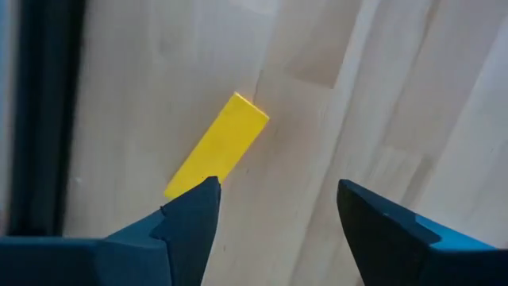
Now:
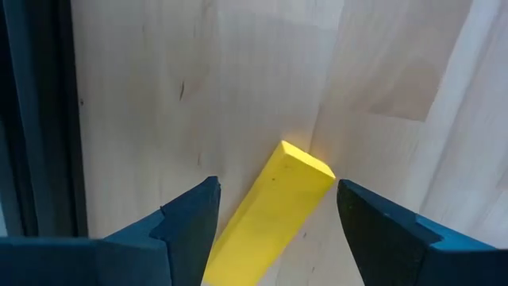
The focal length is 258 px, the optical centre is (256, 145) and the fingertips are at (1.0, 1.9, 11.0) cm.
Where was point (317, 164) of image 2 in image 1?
[258, 109]
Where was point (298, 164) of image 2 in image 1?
[246, 106]
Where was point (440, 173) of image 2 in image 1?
[345, 129]
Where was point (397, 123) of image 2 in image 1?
[314, 88]
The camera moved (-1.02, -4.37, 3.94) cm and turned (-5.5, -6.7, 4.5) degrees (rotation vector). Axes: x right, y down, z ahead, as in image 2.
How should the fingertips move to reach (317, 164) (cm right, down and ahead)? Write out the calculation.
In image 1: (258, 109)
Lens distortion: small
Corrected for the turn = (258, 109) rotated by (5.5, 6.7, -4.5) degrees = (285, 82)
Parallax in y = 82 - 164 = -82 px
Pixels from centre = 82 - 145 = -63 px
Depth = (focal length * move down - pixels from centre * move ahead) / parallax = (258 * (-4.37) - (-63) * 3.94) / (-82) = (-1127.46 - (-248.22)) / (-82) = -879.24 / (-82) = 10.7 cm
Right of the camera = (x - centre x) * depth / focal length = (317 - 256) * 10.7 / 258 = 2.5 cm
Down from the camera = (y - centre y) * depth / focal length = (164 - 145) * 10.7 / 258 = 0.8 cm
From the fingertips = (right, down, depth) - fingertips = (2.5, 0.8, 10.7) - (1.0, 1.9, 11.0) = (1.5, -1.1, -0.3) cm
Between the fingers? maybe
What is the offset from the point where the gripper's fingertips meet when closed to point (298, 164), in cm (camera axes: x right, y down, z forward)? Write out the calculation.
In image 1: (246, 106)
Lens distortion: small
Corrected for the turn = (246, 106) rotated by (5.5, 6.7, -4.5) degrees = (272, 80)
Parallax in y = 80 - 164 = -84 px
Pixels from centre = 80 - 145 = -65 px
Depth = (focal length * move down - pixels from centre * move ahead) / parallax = (258 * (-4.37) - (-65) * 3.94) / (-84) = (-1127.46 - (-256.1)) / (-84) = -871.36 / (-84) = 10.4 cm
Right of the camera = (x - centre x) * depth / focal length = (298 - 256) * 10.4 / 258 = 1.7 cm
Down from the camera = (y - centre y) * depth / focal length = (164 - 145) * 10.4 / 258 = 0.8 cm
From the fingertips = (right, down, depth) - fingertips = (1.7, 0.8, 10.4) - (1.0, 1.9, 11.0) = (0.7, -1.1, -0.6) cm
Between the fingers? maybe
